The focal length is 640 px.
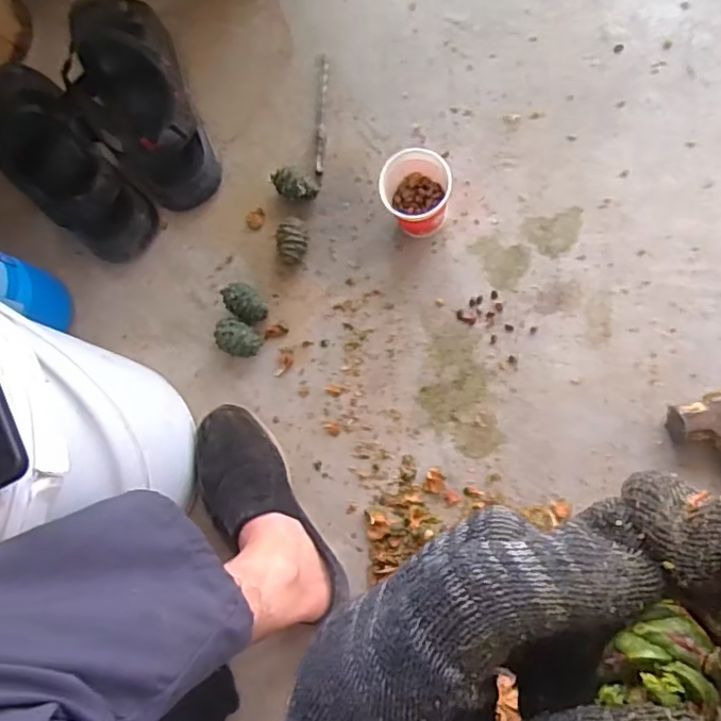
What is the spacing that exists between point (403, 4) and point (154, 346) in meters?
0.493

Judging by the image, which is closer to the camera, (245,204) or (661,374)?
(661,374)

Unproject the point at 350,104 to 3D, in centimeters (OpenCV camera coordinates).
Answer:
(-1.0, -29.2, 76.6)

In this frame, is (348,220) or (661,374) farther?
(348,220)

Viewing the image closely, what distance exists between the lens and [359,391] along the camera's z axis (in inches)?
28.03

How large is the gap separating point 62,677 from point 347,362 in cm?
44.7

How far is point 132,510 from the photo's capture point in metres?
0.474

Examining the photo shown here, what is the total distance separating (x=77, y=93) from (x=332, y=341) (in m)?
0.417

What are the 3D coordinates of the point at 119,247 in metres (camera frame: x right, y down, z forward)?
(-0.279, -0.129, 0.772)

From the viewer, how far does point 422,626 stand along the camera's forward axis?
0.143 m

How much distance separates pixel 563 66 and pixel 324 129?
275mm

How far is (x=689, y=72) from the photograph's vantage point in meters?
0.711

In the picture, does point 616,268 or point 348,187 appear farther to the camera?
point 348,187

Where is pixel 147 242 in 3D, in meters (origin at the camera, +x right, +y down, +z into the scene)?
(-0.250, -0.136, 0.782)

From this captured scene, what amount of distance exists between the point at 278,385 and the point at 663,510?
60.3cm

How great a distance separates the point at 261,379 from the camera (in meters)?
0.730

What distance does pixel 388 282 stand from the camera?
2.403ft

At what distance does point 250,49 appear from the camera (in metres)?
0.803

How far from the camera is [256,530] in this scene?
615 mm

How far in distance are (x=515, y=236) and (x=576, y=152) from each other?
4.57 inches

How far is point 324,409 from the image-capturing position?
0.717 m
